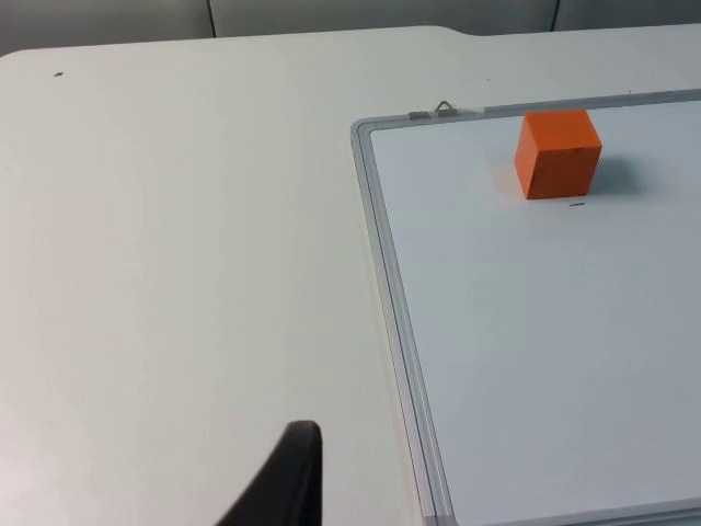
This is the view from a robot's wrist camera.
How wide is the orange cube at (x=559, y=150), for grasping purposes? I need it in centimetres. 6.9
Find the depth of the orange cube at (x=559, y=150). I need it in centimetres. 50.8
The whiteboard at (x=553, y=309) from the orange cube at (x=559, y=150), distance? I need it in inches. 4.9
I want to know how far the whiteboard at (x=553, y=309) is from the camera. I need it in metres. 0.474
